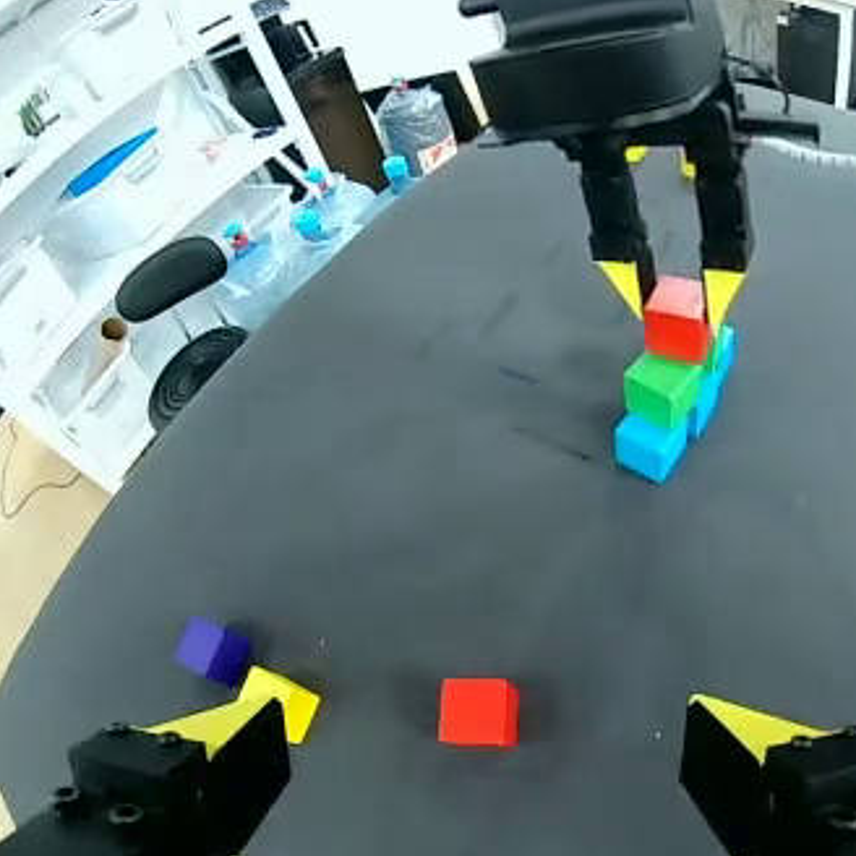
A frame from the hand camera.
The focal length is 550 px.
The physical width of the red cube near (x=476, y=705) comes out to 34 millimeters.
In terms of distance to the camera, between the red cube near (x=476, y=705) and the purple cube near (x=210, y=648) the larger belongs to the purple cube.
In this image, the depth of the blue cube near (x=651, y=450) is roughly 277 millimeters.
